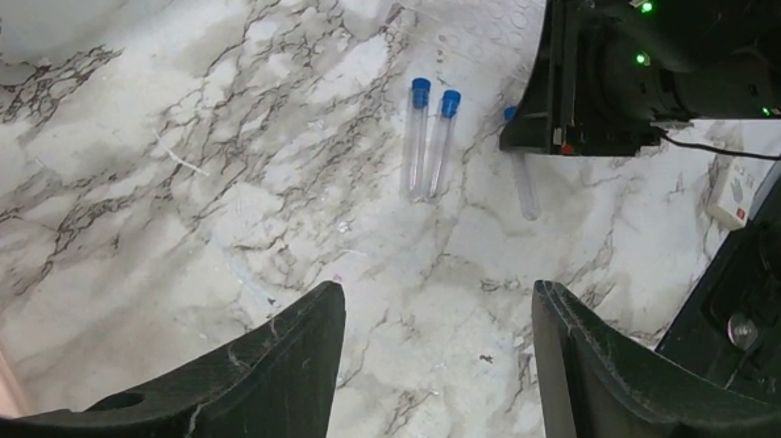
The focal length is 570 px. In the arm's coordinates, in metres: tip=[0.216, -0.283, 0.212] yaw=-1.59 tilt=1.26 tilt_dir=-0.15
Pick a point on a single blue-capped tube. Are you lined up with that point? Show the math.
Single blue-capped tube: at (522, 179)
Spot straight below the gripper: (315, 370)
Gap right in the picture ≈ 0.133 m
Gap up in the picture ≈ 0.140 m
Picture right, in the arm's axes = (cos(yaw), sin(yaw)) = (cos(-1.59), sin(-1.59)) = (-0.019, -1.000)
Picture up, in the arm's axes = (-sin(yaw), cos(yaw)) = (1.000, -0.019)
Move = gap right × picture right + gap up × picture up = 0.133 × (-0.019, -1.000) + 0.140 × (1.000, -0.019) = (0.137, -0.136) m
New position = tip + move = (0.216, -0.283) + (0.137, -0.136) = (0.353, -0.419) m
Length of the move = √(0.137² + (-0.136)²) = 0.193 m
Lined up (within 0.02 m)? 0.193 ≥ 0.02, so no
